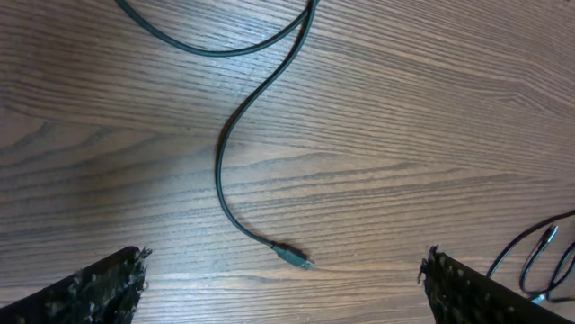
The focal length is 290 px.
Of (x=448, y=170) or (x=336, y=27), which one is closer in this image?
(x=336, y=27)

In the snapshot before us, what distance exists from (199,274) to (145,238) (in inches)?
2.29

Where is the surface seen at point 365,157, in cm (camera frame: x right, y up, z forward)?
(7.1, 0.5, 27.4)

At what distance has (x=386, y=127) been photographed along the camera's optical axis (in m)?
0.271

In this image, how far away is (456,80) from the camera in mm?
283

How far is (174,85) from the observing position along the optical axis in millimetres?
200

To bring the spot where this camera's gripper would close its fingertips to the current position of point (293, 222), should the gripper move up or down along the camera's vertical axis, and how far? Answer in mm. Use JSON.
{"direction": "down", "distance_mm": 21}

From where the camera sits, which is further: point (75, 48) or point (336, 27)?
point (336, 27)

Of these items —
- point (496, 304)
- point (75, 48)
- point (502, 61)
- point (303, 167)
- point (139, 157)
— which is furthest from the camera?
point (502, 61)

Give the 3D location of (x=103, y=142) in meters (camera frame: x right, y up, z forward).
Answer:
(-0.126, 0.014, 0.196)

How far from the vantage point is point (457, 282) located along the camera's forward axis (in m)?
0.078

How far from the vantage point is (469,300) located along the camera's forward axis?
74mm

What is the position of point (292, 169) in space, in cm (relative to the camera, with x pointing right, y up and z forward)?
(0.3, -0.6, 25.2)

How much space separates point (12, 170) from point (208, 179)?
0.122 metres

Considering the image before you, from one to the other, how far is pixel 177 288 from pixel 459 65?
1.084 ft

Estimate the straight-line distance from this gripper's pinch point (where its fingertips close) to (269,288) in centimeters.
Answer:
21.1

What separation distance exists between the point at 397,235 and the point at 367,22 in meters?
0.221

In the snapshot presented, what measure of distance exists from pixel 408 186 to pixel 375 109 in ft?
0.319

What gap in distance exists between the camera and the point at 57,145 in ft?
0.616

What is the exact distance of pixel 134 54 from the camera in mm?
187

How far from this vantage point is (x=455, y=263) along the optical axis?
0.083 m

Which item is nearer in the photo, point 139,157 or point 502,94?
point 139,157

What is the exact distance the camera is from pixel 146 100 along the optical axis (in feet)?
0.647

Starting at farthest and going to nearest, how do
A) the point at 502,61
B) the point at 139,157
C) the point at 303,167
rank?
the point at 502,61 > the point at 303,167 > the point at 139,157

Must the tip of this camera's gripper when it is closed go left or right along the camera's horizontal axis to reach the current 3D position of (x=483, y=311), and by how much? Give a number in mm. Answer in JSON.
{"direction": "right", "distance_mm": 47}

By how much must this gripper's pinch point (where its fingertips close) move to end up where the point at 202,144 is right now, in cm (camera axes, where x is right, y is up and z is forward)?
(-6.4, 4.8, 12.4)

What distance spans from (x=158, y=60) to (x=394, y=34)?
0.616 ft
